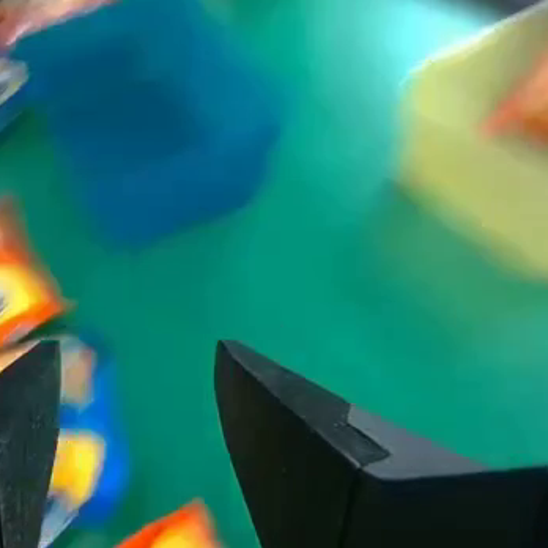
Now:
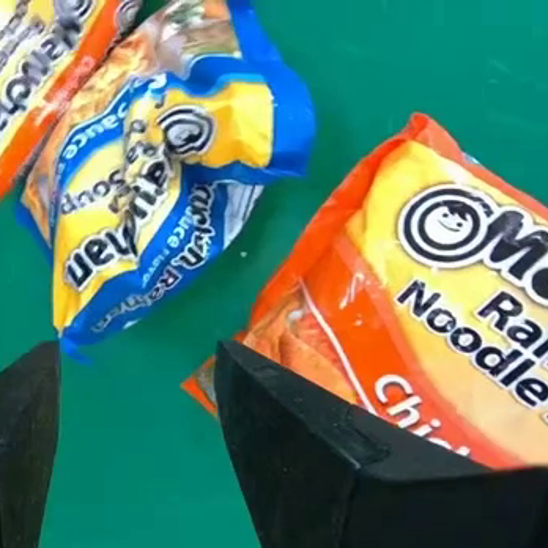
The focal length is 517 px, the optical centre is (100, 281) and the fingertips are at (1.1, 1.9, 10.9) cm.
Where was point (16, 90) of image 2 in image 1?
out of view
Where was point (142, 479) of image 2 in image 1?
out of view
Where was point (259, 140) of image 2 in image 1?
[84, 485]
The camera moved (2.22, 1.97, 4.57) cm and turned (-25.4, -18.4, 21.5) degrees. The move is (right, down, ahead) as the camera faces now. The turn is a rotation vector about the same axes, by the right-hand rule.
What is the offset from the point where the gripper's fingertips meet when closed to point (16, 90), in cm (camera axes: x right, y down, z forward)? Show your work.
Match in image 1: out of view, so can't triangulate
Depth ≈ 24.0 cm
Right of the camera = (x − centre x) × depth ÷ focal length = (16 − 100) × 24.0 ÷ 517 = -3.9 cm
Down from the camera = (y − centre y) × depth ÷ focal length = (90 − 281) × 24.0 ÷ 517 = -8.9 cm
From the fingertips = (right, down, depth) − fingertips = (-3.9, -8.9, 24.0) − (1.1, 1.9, 10.9) = (-5.0, -10.8, 13.1) cm
Would the fingertips close on that exact spot? no
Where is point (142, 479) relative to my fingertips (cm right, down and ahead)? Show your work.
Match in image 1: out of view, so can't triangulate
Depth ≈ 22.5 cm
Right of the camera = (x − centre x) × depth ÷ focal length = (142 − 100) × 22.5 ÷ 517 = 1.8 cm
Down from the camera = (y − centre y) × depth ÷ focal length = (479 − 281) × 22.5 ÷ 517 = 8.6 cm
From the fingertips = (right, down, depth) − fingertips = (1.8, 8.6, 22.5) − (1.1, 1.9, 10.9) = (0.7, 6.7, 11.6) cm
Would the fingertips close on that exact spot? no
